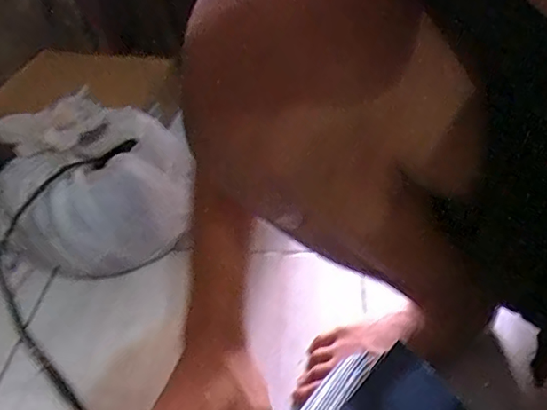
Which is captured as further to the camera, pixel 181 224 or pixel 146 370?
pixel 181 224

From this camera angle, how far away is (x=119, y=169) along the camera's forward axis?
60.3 centimetres

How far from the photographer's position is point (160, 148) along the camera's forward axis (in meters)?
0.614

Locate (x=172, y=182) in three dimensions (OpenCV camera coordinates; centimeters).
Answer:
(-12.2, -2.7, 63.8)

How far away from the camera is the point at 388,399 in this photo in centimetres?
37.8

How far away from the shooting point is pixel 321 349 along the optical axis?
1.835 ft

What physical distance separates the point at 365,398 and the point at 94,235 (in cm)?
34.1

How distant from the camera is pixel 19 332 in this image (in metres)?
0.614

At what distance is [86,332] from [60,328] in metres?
0.031

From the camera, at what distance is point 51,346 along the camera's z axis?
0.579 metres

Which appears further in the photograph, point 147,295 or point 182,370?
point 147,295

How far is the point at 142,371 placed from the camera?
1.875 ft

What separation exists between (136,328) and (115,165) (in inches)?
7.43

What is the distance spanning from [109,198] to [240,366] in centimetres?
29.3

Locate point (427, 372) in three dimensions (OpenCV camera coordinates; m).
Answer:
(0.113, 0.124, 0.397)

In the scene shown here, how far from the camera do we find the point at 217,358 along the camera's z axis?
15.00 inches

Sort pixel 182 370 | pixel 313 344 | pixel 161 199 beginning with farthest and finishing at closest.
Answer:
pixel 161 199, pixel 313 344, pixel 182 370

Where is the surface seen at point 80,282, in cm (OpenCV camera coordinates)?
(-24.3, 9.8, 66.0)

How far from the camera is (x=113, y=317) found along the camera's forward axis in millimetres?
617

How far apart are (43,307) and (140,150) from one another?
22.5cm

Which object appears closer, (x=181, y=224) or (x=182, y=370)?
(x=182, y=370)

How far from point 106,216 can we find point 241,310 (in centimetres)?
24.5

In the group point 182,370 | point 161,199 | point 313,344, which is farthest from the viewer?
point 161,199
